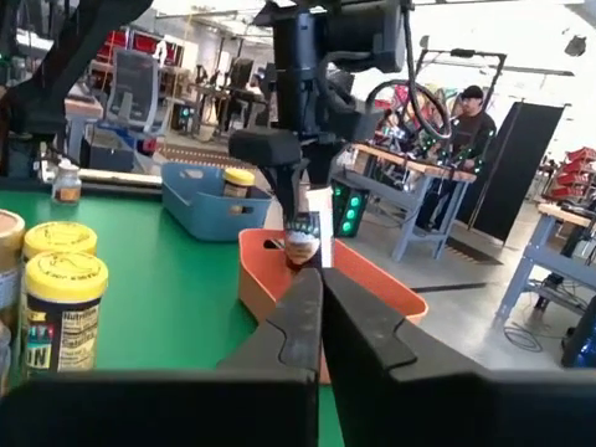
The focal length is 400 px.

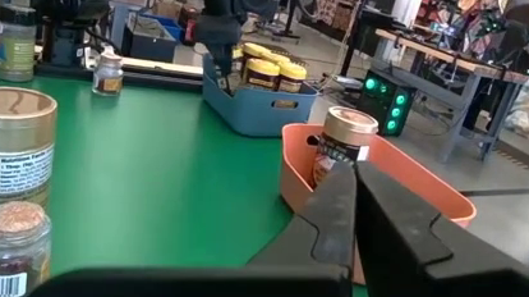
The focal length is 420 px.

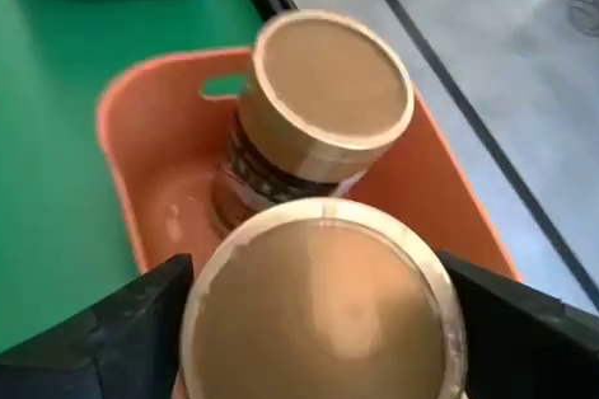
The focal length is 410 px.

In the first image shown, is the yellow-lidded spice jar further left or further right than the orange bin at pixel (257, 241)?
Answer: left
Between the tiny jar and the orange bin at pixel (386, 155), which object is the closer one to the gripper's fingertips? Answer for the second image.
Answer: tiny jar
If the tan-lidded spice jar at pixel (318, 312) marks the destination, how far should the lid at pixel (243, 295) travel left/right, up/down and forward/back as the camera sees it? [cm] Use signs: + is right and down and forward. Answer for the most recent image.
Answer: [1.5, 0.3, -0.2]
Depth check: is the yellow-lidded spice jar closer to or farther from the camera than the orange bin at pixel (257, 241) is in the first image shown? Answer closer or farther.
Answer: closer
